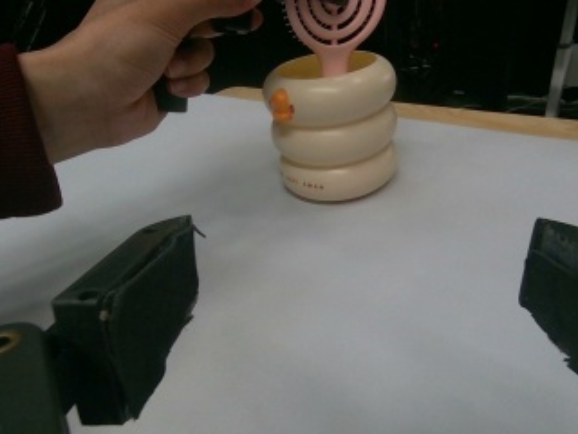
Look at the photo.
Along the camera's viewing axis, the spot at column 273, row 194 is 347 millimeters out.
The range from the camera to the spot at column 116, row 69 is 210 millimeters.
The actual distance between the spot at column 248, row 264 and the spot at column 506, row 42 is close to 1593 millimeters.
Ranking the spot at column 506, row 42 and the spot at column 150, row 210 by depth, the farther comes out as the spot at column 506, row 42.
